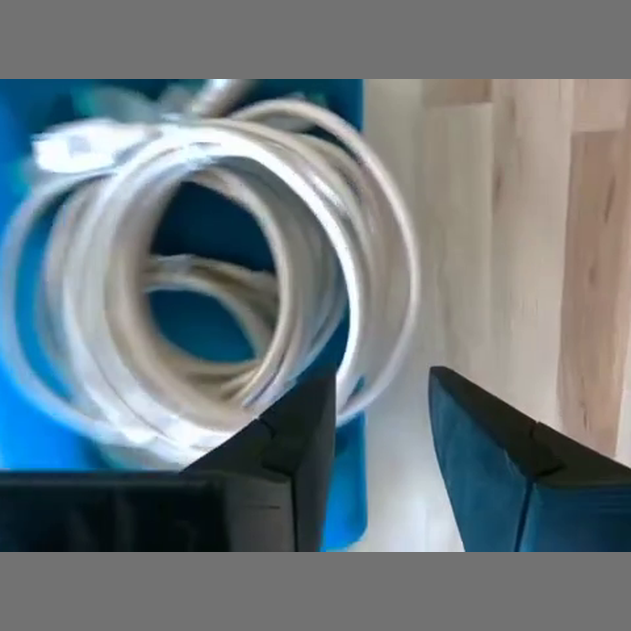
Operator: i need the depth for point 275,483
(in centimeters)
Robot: Approximately 5.5 centimeters
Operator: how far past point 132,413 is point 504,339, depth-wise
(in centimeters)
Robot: Approximately 7.2 centimeters
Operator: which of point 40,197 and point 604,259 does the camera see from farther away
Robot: Point 604,259
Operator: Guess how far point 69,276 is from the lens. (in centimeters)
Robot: Approximately 17.4 centimeters
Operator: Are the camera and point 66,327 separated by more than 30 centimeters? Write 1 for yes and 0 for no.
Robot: 0
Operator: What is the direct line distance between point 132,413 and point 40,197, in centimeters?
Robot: Approximately 9.3 centimeters
